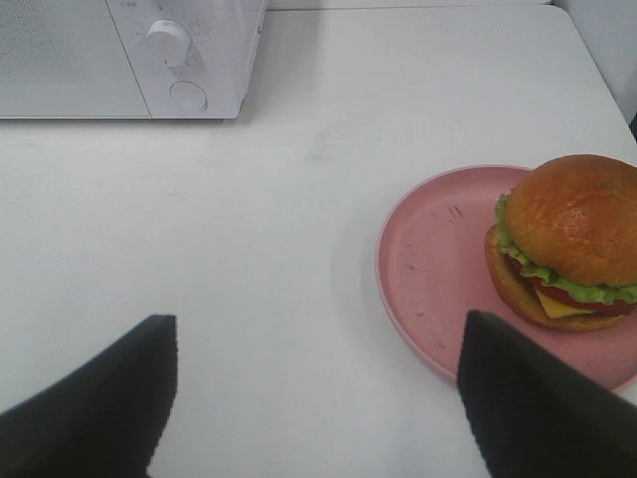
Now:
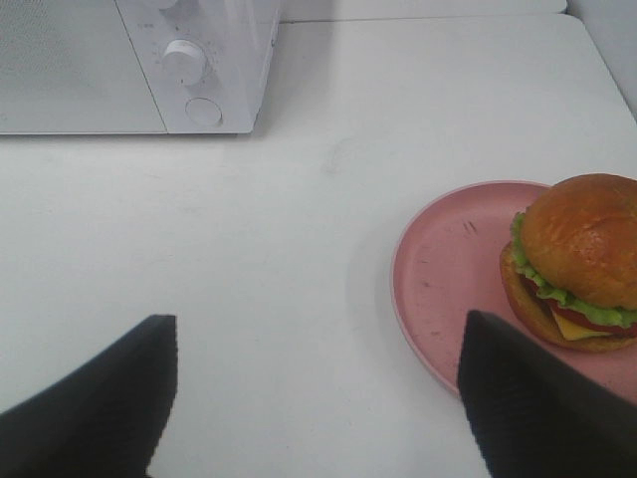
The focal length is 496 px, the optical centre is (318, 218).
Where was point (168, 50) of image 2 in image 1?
[152, 30]
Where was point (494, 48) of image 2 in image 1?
[480, 37]
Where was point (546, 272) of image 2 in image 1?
[530, 250]
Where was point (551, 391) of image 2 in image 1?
on the gripper
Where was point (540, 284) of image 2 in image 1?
[524, 263]
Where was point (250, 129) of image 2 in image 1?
[235, 115]
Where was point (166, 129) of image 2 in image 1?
[150, 114]
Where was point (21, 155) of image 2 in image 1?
[1, 140]
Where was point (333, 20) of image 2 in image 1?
[320, 8]
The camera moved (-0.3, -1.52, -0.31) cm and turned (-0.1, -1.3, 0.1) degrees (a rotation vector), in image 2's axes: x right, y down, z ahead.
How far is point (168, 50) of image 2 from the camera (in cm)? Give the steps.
In image 1: (152, 30)
Lens distortion: small
Corrected for the turn = (152, 30) rotated by (0.1, 1.3, -0.1) degrees = (164, 31)
Parallax in y = 31 - 50 = -19 px
Pixels from centre = 31 - 218 = -187 px
Depth = (focal length * move down - pixels from centre * move ahead) / parallax = (496 * (-1.52) - (-187) * (-0.31)) / (-19) = (-753.92 - 57.97) / (-19) = -811.89 / (-19) = 42.7 cm
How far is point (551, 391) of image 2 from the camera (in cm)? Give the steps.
In image 1: it moves with the camera, so can't triangulate
Estimated depth ≈ 8.2 cm
